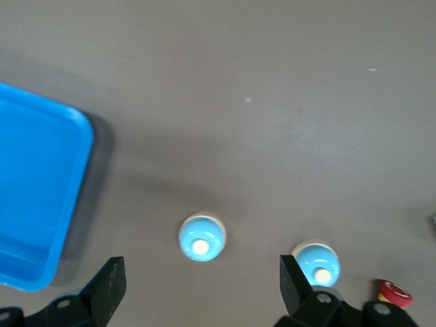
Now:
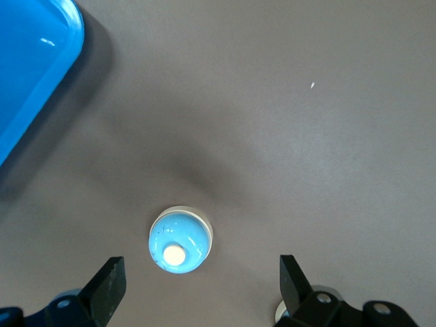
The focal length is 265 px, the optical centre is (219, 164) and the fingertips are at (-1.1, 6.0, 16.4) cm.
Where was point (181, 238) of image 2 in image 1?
[201, 234]
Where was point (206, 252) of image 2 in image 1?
[222, 239]
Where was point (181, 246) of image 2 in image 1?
[203, 239]
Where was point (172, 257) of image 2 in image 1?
[199, 249]
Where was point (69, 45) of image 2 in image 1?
[85, 138]
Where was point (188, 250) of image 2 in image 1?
[209, 241]
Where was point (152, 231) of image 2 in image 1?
[180, 236]
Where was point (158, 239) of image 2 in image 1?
[185, 240]
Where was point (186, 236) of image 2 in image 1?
[205, 232]
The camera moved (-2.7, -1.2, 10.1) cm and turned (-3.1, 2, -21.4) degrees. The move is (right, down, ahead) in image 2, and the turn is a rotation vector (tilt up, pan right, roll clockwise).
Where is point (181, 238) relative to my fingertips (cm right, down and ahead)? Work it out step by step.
Same point in image 1: (201, 234)
Lens distortion: small
With the camera's turn undone = (201, 234) rotated by (3.1, -2, 21.4) degrees = (171, 207)
Disparity in y = 207 - 238 = -31 px
Pixels from centre = 207 - 164 = 43 px
Depth = (focal length * move down - pixels from centre * move ahead) / disparity = (265 * (-1.2) - 43 * 10.1) / (-31) = (-318 - 434.3) / (-31) = -752.3 / (-31) = 24.3 cm
Right of the camera = (x - centre x) * depth / focal length = (181 - 219) * 24.3 / 265 = -3.5 cm
Down from the camera = (y - centre y) * depth / focal length = (238 - 164) * 24.3 / 265 = 6.8 cm
Offset = (right, down, depth) - fingertips = (-3.5, 6.8, 24.3) - (-1.1, 6.0, 16.4) = (-2.4, 0.8, 7.9) cm
Would closing now pinch that exact spot? no
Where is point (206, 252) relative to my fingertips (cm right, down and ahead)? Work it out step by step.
Same point in image 1: (222, 239)
Lens distortion: small
With the camera's turn undone = (222, 239) rotated by (3.1, -2, 21.4) degrees = (188, 218)
Disparity in y = 218 - 252 = -34 px
Pixels from centre = 218 - 164 = 54 px
Depth = (focal length * move down - pixels from centre * move ahead) / disparity = (265 * (-1.2) - 54 * 10.1) / (-34) = (-318 - 545.4) / (-34) = -863.4 / (-34) = 25.4 cm
Right of the camera = (x - centre x) * depth / focal length = (206 - 219) * 25.4 / 265 = -1.2 cm
Down from the camera = (y - centre y) * depth / focal length = (252 - 164) * 25.4 / 265 = 8.4 cm
Offset = (right, down, depth) - fingertips = (-1.2, 8.4, 25.4) - (-1.1, 6.0, 16.4) = (-0.1, 2.4, 9.0) cm
Would closing now pinch that exact spot? no
